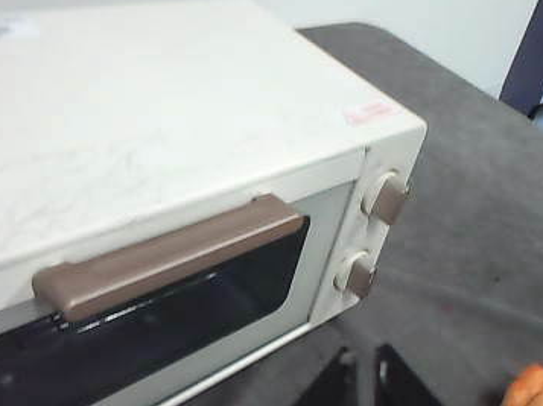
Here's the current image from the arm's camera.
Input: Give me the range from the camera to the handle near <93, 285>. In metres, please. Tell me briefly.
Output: Roughly 0.294 metres.
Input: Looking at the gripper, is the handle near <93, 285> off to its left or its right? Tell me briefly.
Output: Pretty sure it's left.
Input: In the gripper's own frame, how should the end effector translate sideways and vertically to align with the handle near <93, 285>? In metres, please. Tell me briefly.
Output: You'd move 0.117 metres to the left and 0.065 metres down.
